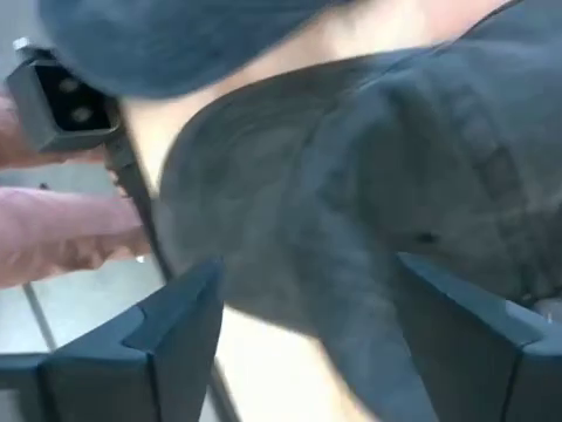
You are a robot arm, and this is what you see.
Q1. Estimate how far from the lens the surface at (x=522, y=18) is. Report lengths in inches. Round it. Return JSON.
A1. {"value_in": 6}

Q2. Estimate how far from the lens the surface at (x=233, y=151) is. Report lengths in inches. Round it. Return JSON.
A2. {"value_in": 8}

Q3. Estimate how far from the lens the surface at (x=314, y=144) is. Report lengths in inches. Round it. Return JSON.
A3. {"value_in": 7}

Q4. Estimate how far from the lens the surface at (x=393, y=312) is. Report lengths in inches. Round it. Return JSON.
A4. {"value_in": 8}

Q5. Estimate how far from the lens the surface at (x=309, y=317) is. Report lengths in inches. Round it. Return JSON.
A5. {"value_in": 8}

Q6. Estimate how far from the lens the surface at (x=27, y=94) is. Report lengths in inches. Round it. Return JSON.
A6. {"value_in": 8}

